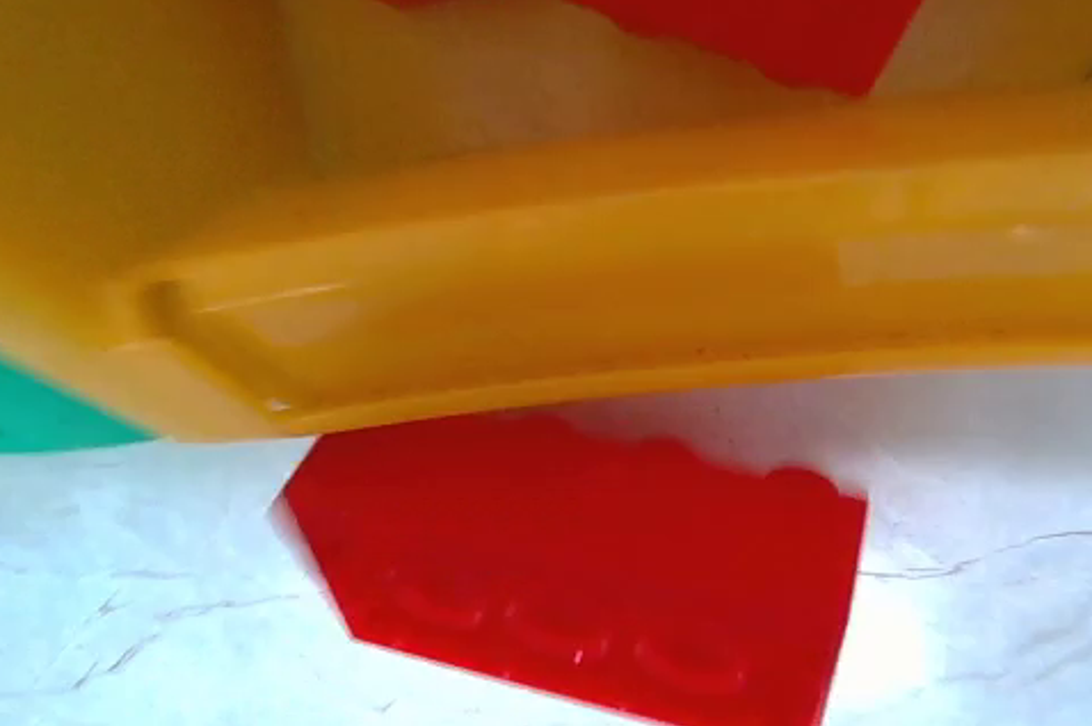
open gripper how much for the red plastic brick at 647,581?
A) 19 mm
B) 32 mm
B
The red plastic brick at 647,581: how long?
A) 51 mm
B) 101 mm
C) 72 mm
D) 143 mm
C
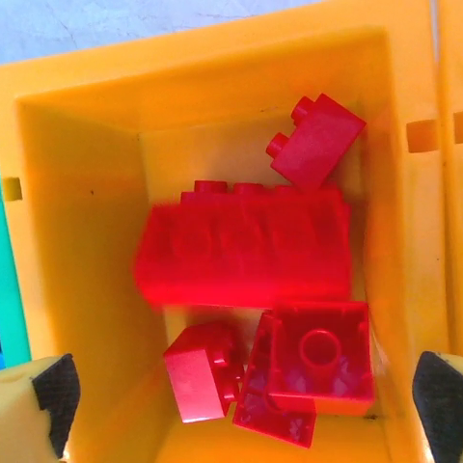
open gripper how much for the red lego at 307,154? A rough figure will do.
19 mm
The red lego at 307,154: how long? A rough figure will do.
30 mm
